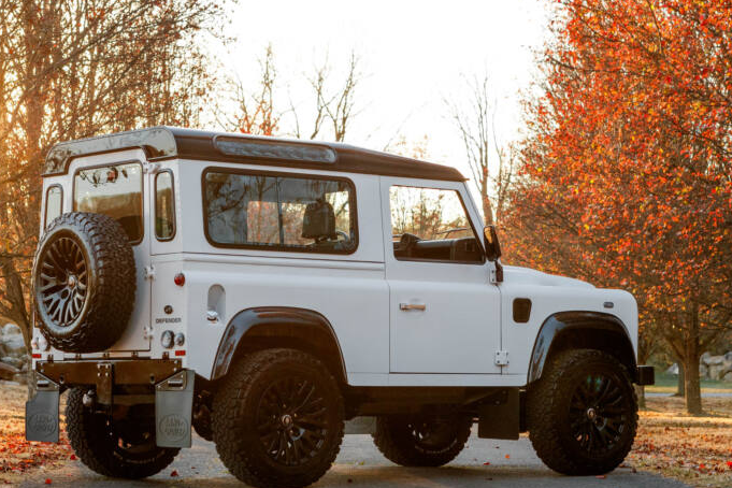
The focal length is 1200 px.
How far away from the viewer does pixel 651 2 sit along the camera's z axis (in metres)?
17.6

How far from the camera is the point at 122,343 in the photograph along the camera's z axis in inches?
365

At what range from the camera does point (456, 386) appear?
10.5m

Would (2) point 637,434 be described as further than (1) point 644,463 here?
Yes

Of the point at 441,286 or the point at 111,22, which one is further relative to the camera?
the point at 111,22

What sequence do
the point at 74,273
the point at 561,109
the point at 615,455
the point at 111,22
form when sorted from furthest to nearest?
1. the point at 561,109
2. the point at 111,22
3. the point at 615,455
4. the point at 74,273

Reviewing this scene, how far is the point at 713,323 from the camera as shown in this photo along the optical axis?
1047 inches

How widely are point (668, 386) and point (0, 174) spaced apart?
34.6m

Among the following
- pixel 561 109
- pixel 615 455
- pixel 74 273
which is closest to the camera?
pixel 74 273

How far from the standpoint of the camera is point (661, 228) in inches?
630

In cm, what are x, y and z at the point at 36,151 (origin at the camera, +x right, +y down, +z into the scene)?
(-464, -131, 1679)

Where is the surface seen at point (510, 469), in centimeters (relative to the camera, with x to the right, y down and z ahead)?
(145, 227, 1209)

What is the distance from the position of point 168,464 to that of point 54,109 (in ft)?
30.0

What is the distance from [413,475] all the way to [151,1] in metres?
9.00

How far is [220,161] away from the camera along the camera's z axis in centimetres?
938

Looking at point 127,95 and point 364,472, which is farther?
point 127,95

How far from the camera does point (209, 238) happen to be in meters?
9.22

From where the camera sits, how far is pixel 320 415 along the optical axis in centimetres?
960

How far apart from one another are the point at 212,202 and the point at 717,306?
15.0 m

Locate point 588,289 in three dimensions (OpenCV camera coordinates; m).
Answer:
(2.10, 0.43, 11.40)

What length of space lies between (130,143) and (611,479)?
17.0 ft

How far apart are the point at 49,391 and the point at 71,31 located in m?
11.2

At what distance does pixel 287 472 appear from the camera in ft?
31.0
